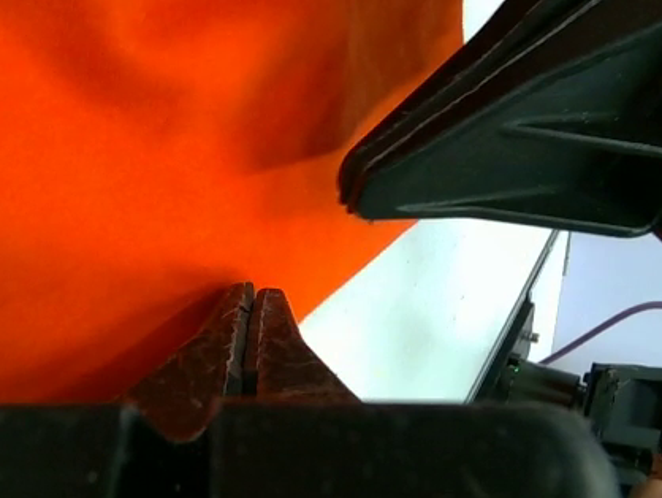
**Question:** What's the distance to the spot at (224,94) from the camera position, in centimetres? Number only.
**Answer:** 13.0

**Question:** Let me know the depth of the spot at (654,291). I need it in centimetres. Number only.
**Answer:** 77.3

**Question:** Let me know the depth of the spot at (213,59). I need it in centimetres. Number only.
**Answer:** 12.3

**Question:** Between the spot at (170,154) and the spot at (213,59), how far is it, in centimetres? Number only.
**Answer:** 2.1

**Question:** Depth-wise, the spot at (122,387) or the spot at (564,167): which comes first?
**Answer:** spot at (122,387)

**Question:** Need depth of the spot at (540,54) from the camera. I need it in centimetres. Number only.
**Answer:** 12.7

